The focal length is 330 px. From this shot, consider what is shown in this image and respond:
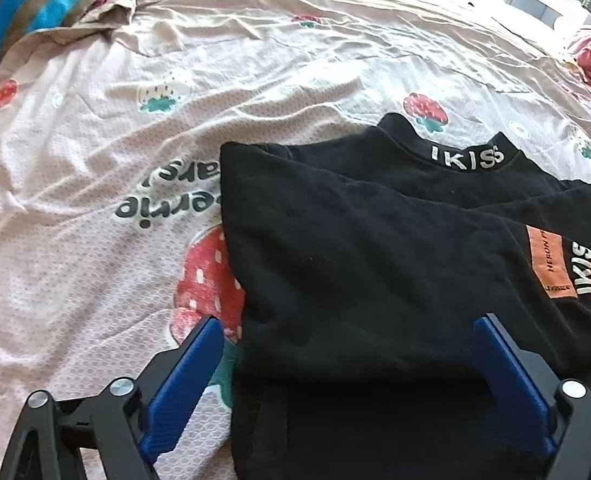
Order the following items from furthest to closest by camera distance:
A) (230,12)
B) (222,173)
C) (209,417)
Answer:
(230,12) → (222,173) → (209,417)

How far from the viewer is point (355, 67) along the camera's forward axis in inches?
14.67

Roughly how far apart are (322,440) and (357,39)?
487mm

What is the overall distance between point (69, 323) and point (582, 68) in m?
1.263

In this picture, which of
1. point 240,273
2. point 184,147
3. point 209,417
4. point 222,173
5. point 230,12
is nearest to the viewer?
point 209,417

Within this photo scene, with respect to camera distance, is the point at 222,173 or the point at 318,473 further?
the point at 222,173

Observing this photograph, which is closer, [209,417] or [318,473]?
[318,473]

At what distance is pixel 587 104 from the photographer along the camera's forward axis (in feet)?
1.569

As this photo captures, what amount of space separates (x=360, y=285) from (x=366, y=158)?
0.124 metres

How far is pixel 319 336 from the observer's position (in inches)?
6.03

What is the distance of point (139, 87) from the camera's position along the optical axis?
0.303m

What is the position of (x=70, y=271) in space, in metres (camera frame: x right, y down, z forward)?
(-0.151, 0.021, 0.185)

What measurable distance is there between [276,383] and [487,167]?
0.267 meters

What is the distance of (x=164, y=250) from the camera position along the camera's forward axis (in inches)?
8.02

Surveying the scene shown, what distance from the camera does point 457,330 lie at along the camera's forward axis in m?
0.160

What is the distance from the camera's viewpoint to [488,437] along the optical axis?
0.130 metres

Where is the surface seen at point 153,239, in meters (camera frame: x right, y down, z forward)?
(-0.094, 0.000, 0.207)

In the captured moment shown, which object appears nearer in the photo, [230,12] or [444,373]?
[444,373]

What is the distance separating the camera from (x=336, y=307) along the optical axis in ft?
0.543

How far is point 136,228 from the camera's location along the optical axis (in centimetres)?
20.9

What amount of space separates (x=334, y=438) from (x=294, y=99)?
0.898 ft

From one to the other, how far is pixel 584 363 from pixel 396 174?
0.687 feet

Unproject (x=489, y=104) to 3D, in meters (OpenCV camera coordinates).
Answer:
(0.259, -0.187, 0.373)
